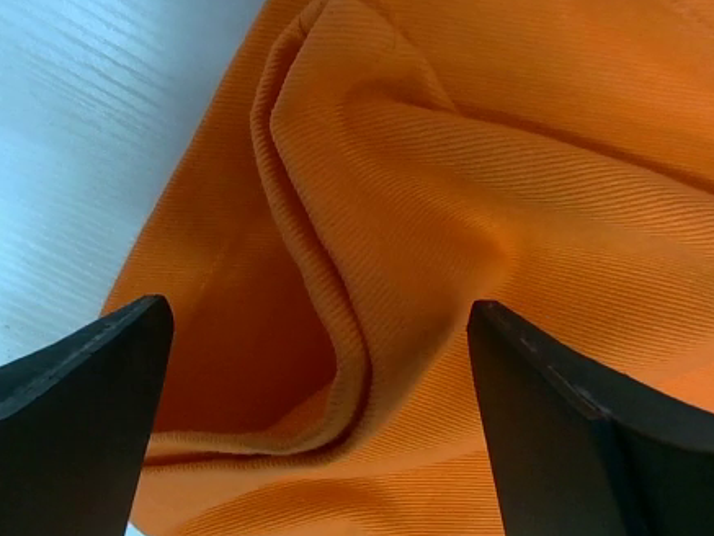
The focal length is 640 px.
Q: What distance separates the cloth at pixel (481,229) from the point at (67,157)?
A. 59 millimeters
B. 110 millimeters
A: B
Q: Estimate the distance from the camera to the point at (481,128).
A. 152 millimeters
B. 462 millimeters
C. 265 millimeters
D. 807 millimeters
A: A
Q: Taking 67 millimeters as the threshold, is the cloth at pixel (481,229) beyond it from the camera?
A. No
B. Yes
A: B
